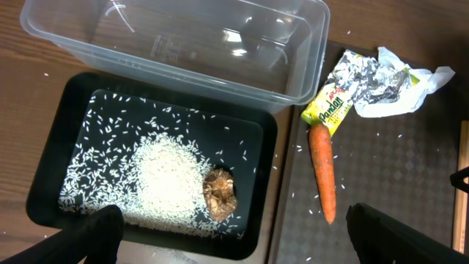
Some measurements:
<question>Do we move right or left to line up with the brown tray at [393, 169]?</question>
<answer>Right.</answer>
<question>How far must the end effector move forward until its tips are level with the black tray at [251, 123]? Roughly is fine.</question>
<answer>~24 centimetres.</answer>
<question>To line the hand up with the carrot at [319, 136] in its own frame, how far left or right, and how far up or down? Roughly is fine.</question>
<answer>Right by 11 centimetres, down by 7 centimetres.</answer>
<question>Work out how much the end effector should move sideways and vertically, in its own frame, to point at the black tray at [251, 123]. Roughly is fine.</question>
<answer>Right by 2 centimetres, down by 7 centimetres.</answer>
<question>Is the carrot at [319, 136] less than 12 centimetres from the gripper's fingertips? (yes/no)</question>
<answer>No.</answer>
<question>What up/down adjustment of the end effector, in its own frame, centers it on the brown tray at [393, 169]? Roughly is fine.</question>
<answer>Down by 13 centimetres.</answer>
